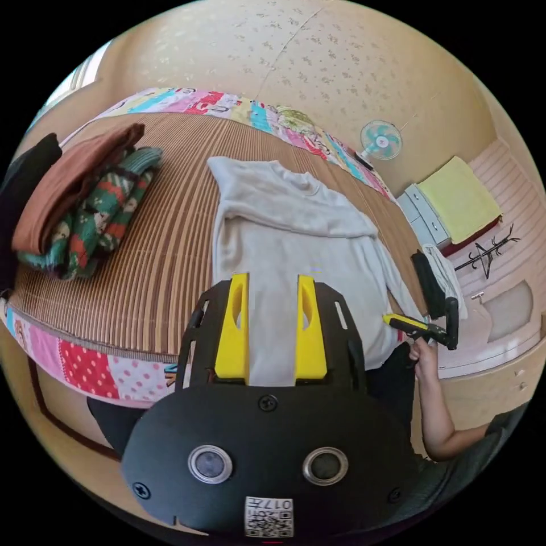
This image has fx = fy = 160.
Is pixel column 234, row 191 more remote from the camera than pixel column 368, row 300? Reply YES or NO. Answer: NO
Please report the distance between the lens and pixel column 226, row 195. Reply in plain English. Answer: 274 millimetres, roughly.
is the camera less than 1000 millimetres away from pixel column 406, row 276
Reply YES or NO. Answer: YES
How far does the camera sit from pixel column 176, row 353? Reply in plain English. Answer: The depth is 170 millimetres.
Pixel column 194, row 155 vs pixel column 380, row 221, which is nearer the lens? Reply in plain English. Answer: It looks like pixel column 194, row 155 is nearer.
